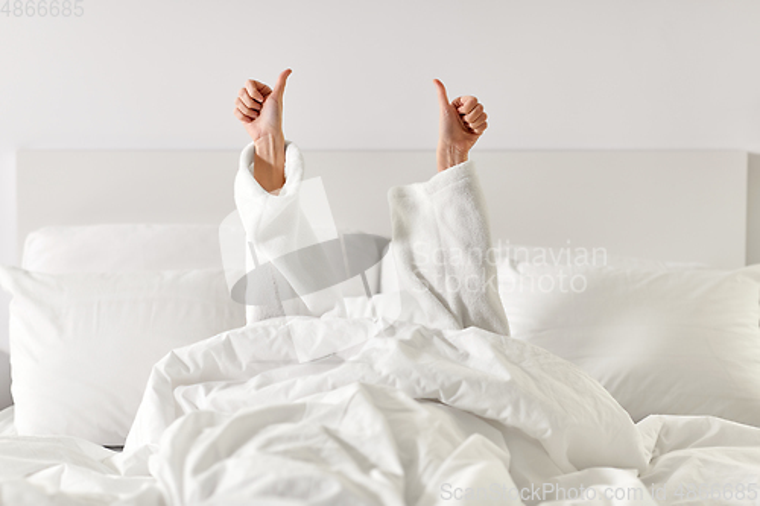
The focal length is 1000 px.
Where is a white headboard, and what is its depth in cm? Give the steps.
Pixel: (357, 193)
Opposite edges: (17, 181), (747, 205)
Apparent span = √((747 − 17)² + (205 − 181)²) = 730 px
True span ≈ 186.8 cm
Distance = focal length × true span / apparent span = 1000 × 186.8 / 730 = 255.9 cm
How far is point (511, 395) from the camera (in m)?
1.583
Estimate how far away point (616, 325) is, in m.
2.143
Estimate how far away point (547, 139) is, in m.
2.606
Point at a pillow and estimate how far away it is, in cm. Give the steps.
Pixel: (122, 248)
Opposite edges: (25, 249), (218, 246)
Apparent span = √((218 − 25)² + (249 − 246)²) = 193 px
True span ≈ 44.0 cm
Distance = focal length × true span / apparent span = 1000 × 44.0 / 193 = 228.0 cm
